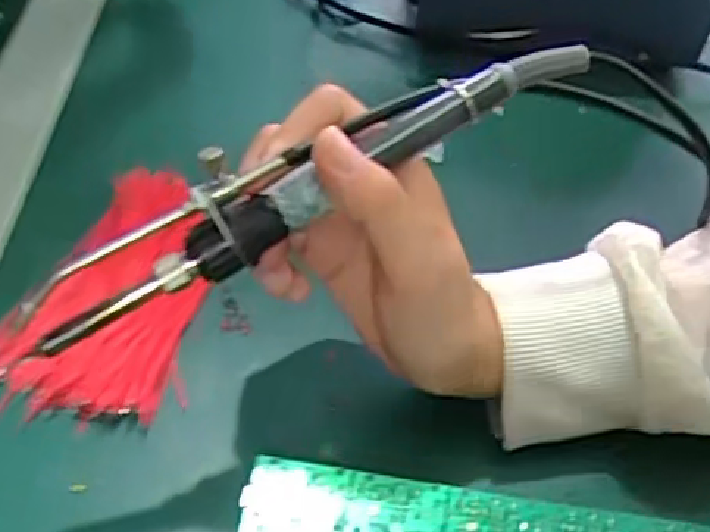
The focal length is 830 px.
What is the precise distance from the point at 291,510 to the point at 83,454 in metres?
0.084

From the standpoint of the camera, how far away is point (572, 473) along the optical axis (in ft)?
1.060

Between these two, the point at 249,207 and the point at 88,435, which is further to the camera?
the point at 88,435

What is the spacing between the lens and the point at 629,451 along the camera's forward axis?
32.5 centimetres

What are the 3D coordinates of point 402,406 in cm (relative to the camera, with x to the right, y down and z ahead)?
(1.9, 5.8, 34.2)

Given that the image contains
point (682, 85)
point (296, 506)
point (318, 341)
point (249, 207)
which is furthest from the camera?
point (682, 85)

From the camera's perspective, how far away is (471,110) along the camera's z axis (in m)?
0.273

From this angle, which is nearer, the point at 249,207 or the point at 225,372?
the point at 249,207

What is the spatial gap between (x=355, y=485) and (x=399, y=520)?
2.0 centimetres

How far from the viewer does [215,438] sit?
1.051 feet

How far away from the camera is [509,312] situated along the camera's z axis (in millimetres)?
305

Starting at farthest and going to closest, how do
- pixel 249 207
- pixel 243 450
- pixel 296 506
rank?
1. pixel 243 450
2. pixel 296 506
3. pixel 249 207

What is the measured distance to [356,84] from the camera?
501mm

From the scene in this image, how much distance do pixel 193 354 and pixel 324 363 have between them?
0.054 m

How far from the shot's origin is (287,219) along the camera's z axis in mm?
262

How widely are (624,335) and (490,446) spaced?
68 mm

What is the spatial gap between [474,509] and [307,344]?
0.330 feet

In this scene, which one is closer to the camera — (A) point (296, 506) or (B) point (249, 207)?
(B) point (249, 207)

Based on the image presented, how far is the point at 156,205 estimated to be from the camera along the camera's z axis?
1.298 feet

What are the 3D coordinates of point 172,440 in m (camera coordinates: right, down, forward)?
(-0.070, 0.067, 0.317)

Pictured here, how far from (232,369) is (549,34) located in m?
0.273

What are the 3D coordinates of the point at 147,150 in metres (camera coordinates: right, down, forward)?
(-0.114, -0.063, 0.456)

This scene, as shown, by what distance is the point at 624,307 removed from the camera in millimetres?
307
